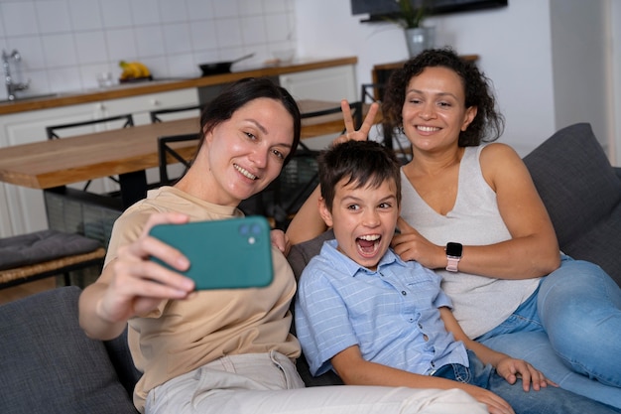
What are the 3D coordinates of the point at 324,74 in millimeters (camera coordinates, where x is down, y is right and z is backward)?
(-925, 101, -5660)

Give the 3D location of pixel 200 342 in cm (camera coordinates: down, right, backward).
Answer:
(26, -21, -156)

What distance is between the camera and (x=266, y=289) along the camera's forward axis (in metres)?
1.69

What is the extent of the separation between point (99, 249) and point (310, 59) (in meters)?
3.28

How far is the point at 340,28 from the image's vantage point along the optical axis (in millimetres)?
5859

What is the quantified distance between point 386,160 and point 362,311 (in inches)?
13.7

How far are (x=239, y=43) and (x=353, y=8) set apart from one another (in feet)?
3.19

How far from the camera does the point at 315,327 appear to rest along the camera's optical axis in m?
1.74

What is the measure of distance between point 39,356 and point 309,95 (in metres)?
4.13

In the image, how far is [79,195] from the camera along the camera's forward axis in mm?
3596

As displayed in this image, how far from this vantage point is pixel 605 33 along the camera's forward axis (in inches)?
181

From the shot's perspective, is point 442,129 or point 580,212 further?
point 580,212

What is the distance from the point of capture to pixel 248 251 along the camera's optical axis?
1014 mm

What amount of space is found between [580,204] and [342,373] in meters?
1.27

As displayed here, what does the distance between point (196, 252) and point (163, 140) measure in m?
2.04

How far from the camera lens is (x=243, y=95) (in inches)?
68.6

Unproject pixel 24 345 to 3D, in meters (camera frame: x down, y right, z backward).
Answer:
(0.28, -0.58, -1.62)

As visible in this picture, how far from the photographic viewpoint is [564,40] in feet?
14.4

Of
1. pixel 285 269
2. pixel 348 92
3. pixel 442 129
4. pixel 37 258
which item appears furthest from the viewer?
pixel 348 92

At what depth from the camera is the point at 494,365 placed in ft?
6.14

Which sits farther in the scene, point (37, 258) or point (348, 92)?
point (348, 92)

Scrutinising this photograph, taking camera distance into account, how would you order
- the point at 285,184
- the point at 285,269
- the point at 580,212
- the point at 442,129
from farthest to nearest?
the point at 285,184, the point at 580,212, the point at 442,129, the point at 285,269

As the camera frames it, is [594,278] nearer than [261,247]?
No
